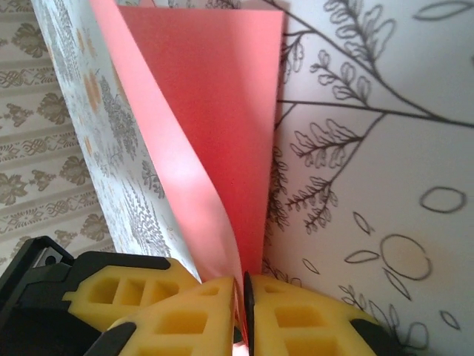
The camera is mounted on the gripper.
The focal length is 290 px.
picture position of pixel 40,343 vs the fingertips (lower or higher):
lower
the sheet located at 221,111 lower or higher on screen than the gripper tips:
higher
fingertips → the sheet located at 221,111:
0.06 meters
